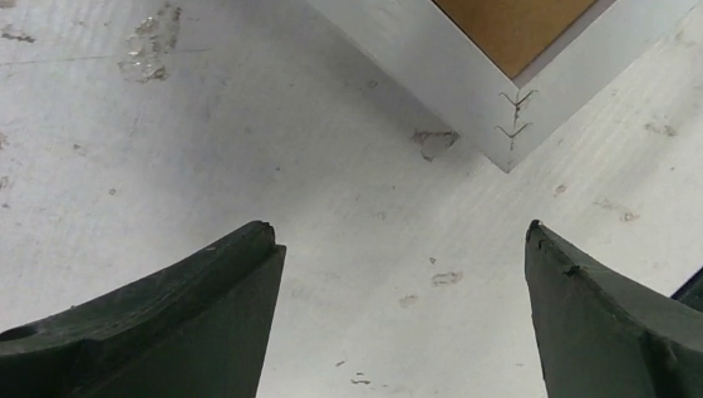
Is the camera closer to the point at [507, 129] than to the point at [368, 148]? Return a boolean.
true

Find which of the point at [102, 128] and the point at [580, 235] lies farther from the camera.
the point at [580, 235]

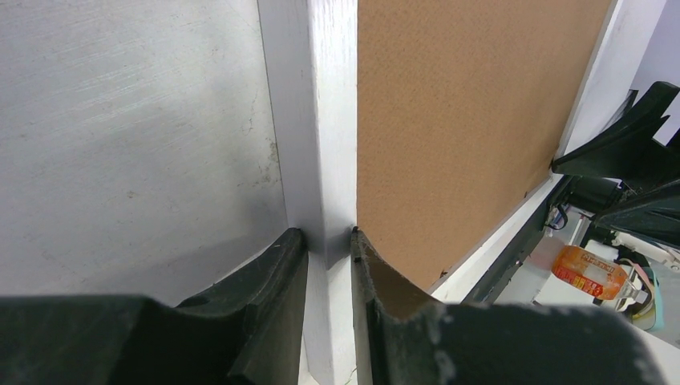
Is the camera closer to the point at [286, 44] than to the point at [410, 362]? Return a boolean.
false

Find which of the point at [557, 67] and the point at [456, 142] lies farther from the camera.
the point at [557, 67]

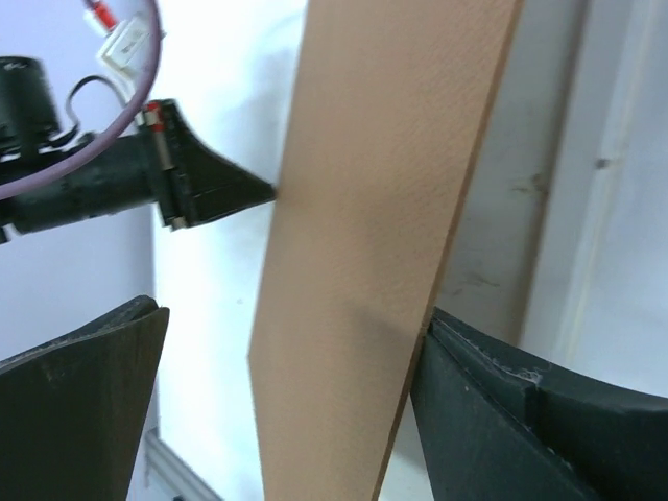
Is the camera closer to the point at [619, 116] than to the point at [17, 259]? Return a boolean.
true

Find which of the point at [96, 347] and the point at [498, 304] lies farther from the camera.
the point at [498, 304]

